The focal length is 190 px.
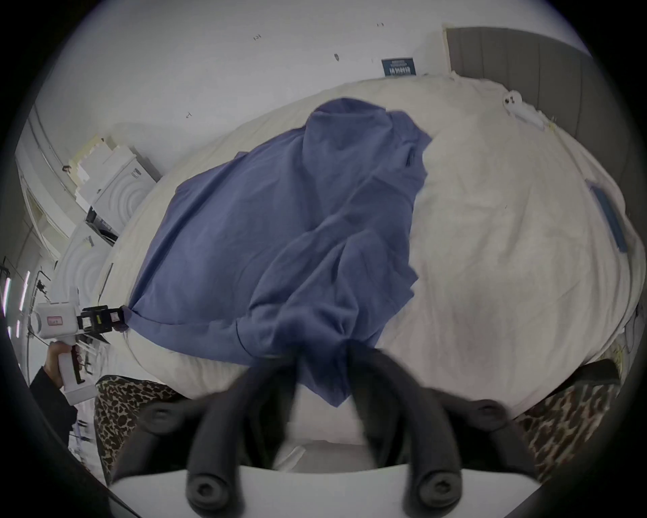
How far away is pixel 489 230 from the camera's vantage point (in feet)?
0.460

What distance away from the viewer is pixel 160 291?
0.250 metres

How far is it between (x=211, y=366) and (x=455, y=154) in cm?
41.2

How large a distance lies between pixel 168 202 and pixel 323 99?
2.153 feet

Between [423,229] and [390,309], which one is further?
[423,229]

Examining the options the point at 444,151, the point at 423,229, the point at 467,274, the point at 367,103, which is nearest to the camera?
the point at 467,274

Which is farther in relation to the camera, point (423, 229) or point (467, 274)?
point (423, 229)

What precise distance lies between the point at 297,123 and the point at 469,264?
51.3 centimetres

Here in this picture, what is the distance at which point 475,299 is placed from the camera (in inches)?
4.74

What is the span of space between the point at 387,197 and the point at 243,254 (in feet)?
0.576

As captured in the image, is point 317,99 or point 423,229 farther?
point 317,99

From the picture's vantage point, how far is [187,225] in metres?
0.321

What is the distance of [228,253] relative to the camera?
22.7 cm

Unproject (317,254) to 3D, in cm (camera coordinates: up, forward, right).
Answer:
(0.5, 17.0, -0.6)

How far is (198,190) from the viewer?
36.3cm

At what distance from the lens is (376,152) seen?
22.4 cm

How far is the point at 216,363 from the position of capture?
0.565ft

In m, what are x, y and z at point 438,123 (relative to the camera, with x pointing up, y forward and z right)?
(0.246, 0.247, 0.206)

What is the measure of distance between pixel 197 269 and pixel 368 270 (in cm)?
23.3

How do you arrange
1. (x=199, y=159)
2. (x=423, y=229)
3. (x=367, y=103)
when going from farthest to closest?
(x=199, y=159) > (x=367, y=103) > (x=423, y=229)

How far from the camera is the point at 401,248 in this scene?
15.9cm

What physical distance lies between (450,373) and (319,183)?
24.7 cm

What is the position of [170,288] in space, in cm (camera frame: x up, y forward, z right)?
(-4.7, 24.3, -24.8)
